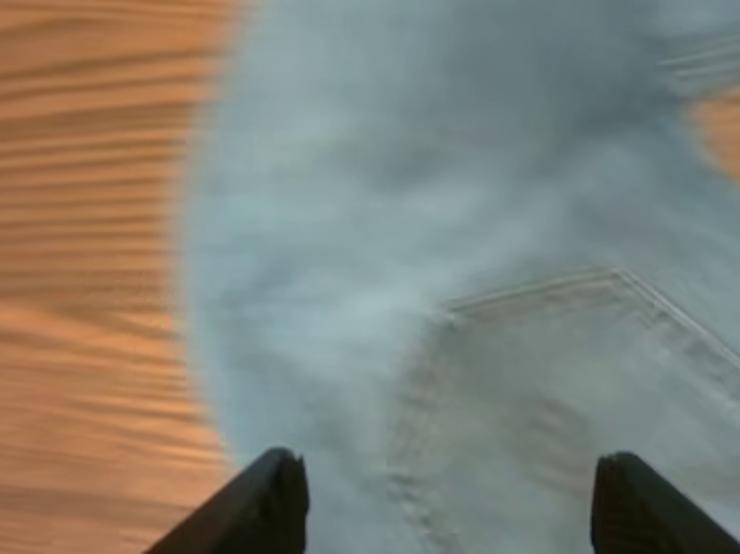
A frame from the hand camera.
How far must I translate sideways so my jaws align with the denim (cm)? Tell me briefly.
My estimate is 2.0 centimeters right.
Distance from the jaw tips to the denim along the approach axis (cm)? Tell me briefly.
Roughly 15.7 centimeters.
